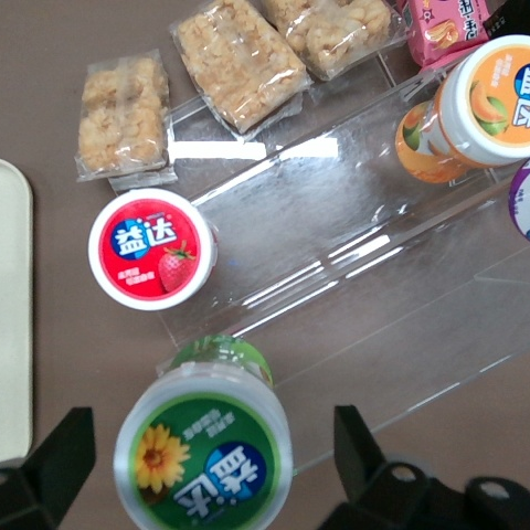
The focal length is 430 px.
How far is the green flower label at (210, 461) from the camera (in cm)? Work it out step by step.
Real size ≈ 4.3 cm
Edges: (134, 461), (279, 461)
Size in pixels = 279 - 134 = 145 px
Distance from the camera = focal length * real size / size in pixels = 430 * 4.3 / 145 = 12.8 cm
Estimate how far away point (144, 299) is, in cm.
18.7
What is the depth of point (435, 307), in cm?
35.7
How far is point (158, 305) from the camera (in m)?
0.188
